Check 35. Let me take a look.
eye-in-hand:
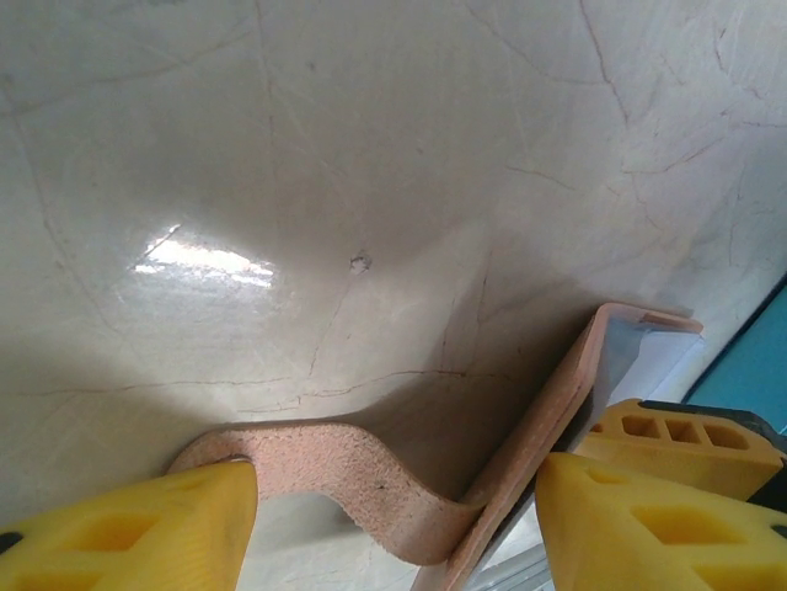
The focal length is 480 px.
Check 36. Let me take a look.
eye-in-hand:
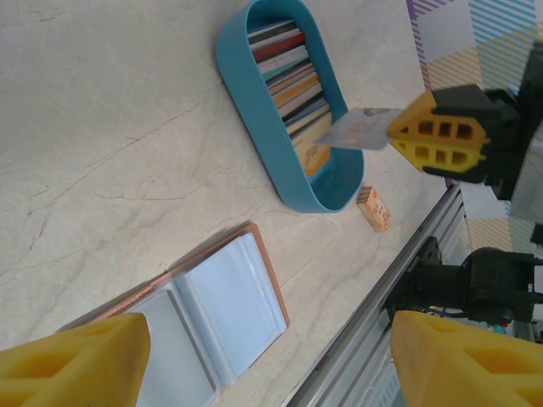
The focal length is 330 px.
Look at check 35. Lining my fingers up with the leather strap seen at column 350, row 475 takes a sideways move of 9 millimetres to the left.
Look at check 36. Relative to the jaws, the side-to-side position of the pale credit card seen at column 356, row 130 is 71 millimetres to the right.
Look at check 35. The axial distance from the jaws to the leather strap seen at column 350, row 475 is 13 millimetres.
